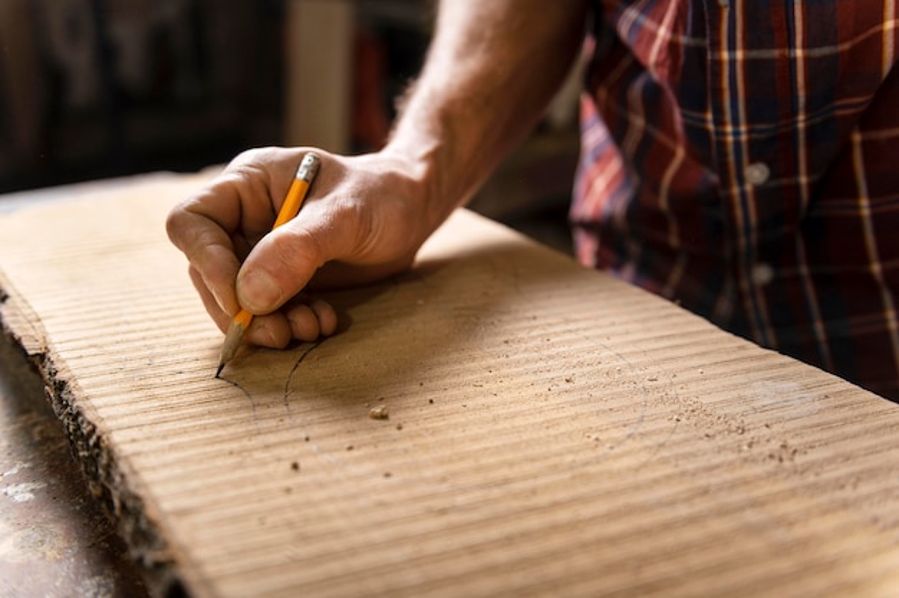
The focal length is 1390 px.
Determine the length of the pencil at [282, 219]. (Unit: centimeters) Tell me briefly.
The physical length of the pencil at [282, 219] comes to roughly 10.3 cm.

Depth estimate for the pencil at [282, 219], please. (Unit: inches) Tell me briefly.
Seen from the camera, the pencil at [282, 219] lies at a depth of 23.1 in.

